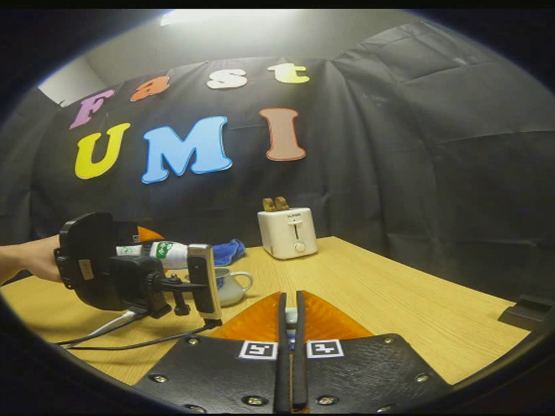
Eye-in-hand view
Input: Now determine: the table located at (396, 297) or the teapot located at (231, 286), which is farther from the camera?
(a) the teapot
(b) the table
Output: a
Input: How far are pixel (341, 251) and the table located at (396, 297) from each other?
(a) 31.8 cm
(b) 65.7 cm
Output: a
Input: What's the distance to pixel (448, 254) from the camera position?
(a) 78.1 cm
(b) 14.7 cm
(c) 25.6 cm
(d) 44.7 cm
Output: d
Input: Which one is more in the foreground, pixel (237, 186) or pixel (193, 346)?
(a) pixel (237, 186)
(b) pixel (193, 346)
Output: b
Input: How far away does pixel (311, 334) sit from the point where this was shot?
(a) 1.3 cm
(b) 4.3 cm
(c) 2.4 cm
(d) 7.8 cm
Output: d
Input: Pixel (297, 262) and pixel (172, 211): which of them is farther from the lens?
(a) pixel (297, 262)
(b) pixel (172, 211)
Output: b
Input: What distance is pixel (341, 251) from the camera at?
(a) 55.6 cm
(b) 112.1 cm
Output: a
